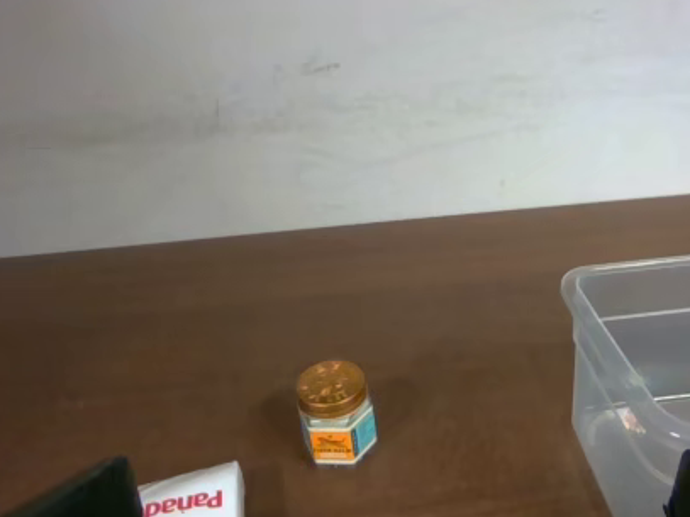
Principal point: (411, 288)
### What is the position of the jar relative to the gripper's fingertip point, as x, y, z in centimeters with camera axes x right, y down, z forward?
(-4.2, 2.0, 20.3)

